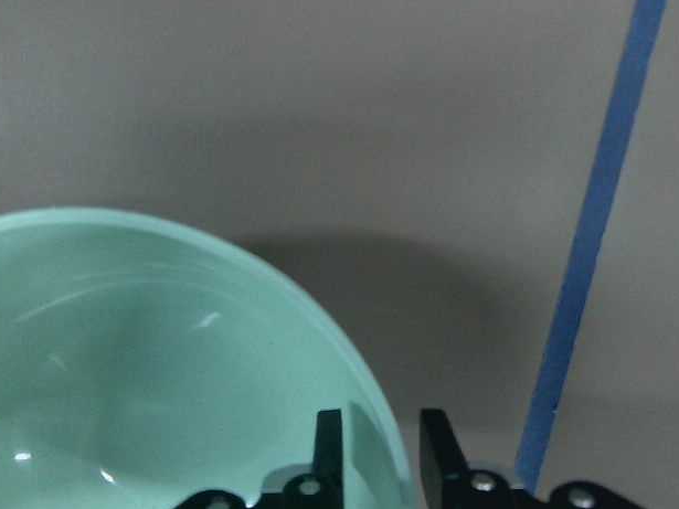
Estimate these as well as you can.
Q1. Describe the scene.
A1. A shiny, pale green bowl sits on a plain greyish surface, partly cut off by the left and bottom edges of the view. A strip of blue tape runs along the surface on the right. Two black gripper fingers reach in from the bottom, one over the inside of the bowl and the other outside its rim.

Q2. How much distance lies between the glossy mint-green plastic bowl @ (151, 378) and the surface at (214, 284), point to point?
A2. 1.7 inches.

Q3. So how far is the surface at (410, 146) from the surface at (555, 199)?
A3. 2.1 inches.

Q4. Please tell me the depth of the surface at (63, 226) as seen from the camera.
A4. 6.0 inches.

Q5. Distance of the glossy mint-green plastic bowl @ (151, 378) from the lens?
A5. 7.2 inches.

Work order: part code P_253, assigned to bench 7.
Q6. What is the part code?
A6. The part code is P_253.

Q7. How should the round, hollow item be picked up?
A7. Close the gripper fingers gently on either side of its rim and lift it slowly, keeping it level.

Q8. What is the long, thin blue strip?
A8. A strip of tape

